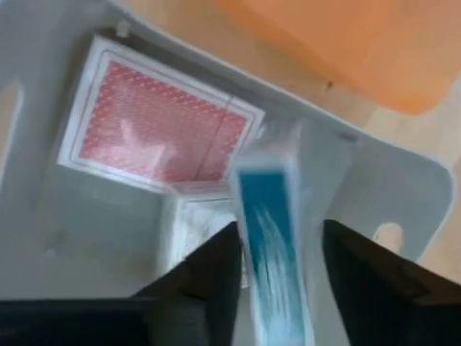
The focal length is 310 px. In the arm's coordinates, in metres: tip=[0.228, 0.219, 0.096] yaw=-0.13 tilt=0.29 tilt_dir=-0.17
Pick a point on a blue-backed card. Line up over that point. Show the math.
Blue-backed card: pixel (274, 254)
Spot straight below the gripper: (280, 230)
Error right in the image ≈ -0.007 m
Error up in the image ≈ 0.000 m
Image right, in the arm's axes = (cos(yaw), sin(yaw)) = (cos(-0.13), sin(-0.13)) = (0.992, -0.130)
Image up, in the arm's axes = (-sin(yaw), cos(yaw)) = (0.130, 0.992)
Move = error right × image right + error up × image up = -0.007 × (0.992, -0.130) + 0.000 × (0.130, 0.992) = (-0.007, 0.001) m
Goal = tip + move = (0.228, 0.219) + (-0.007, 0.001) = (0.221, 0.220) m
Length of the move = √((-0.007)² + 0.001²) = 0.007 m
Lined up before the move (within 0.02 m)? 0.007 < 0.02, so yes
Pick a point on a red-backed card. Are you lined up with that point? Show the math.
Red-backed card: pixel (158, 126)
Spot straight below the gripper: (280, 230)
Error right in the image ≈ -0.037 m
Error up in the image ≈ 0.024 m
Image right, in the arm's axes = (cos(yaw), sin(yaw)) = (cos(-0.13), sin(-0.13)) = (0.992, -0.130)
Image up, in the arm's axes = (-sin(yaw), cos(yaw)) = (0.130, 0.992)
Move = error right × image right + error up × image up = -0.037 × (0.992, -0.130) + 0.024 × (0.130, 0.992) = (-0.034, 0.029) m
Goal = tip + move = (0.228, 0.219) + (-0.034, 0.029) = (0.194, 0.248) m
Length of the move = √((-0.034)² + 0.029²) = 0.045 m
Lined up (within 0.02 m)? 0.045 ≥ 0.02, so no
